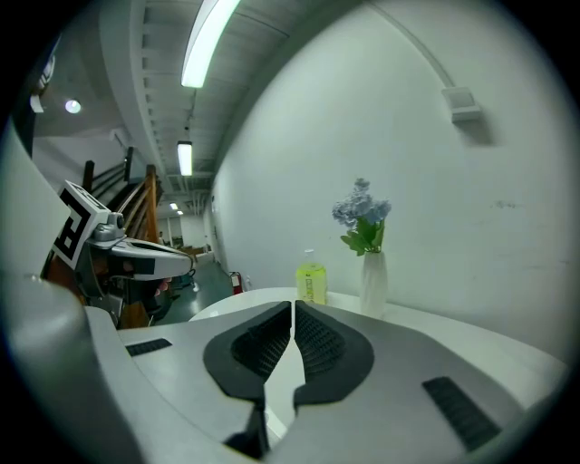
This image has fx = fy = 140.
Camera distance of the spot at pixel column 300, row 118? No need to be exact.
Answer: 595 mm
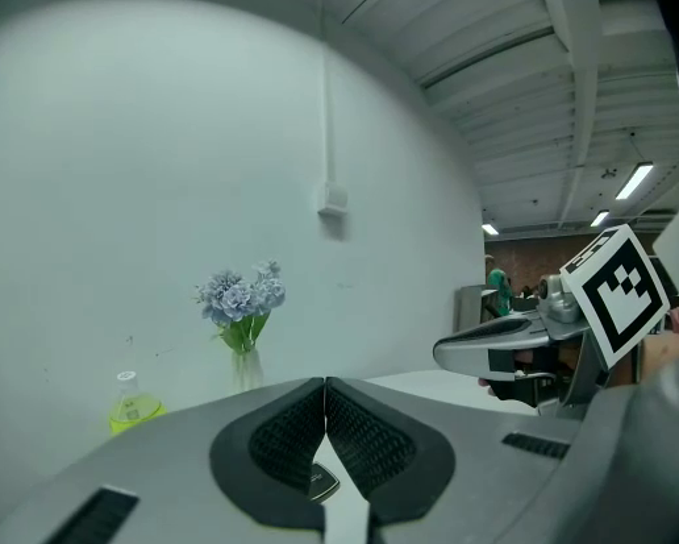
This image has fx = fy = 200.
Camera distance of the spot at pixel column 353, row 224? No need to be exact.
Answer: 691 mm
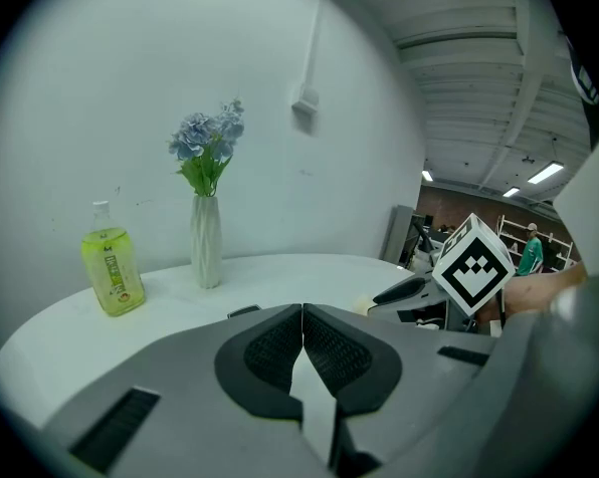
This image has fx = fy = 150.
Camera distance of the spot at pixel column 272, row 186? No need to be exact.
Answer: 499 mm
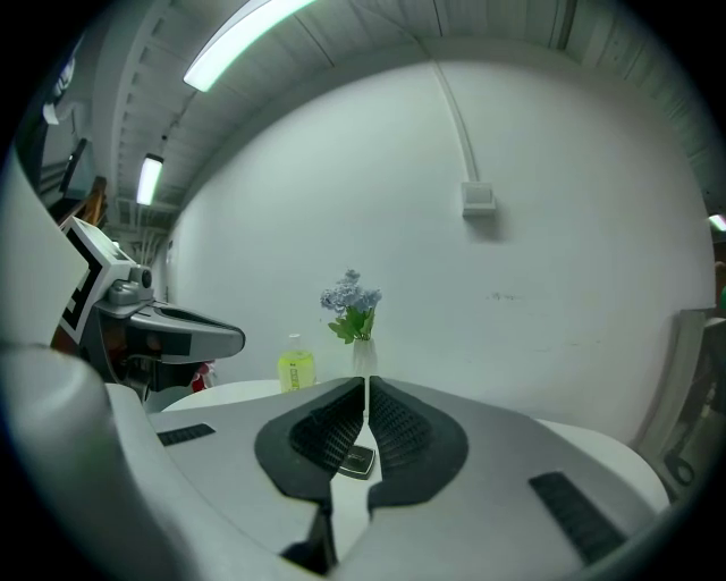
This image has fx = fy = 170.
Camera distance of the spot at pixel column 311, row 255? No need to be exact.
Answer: 640 mm
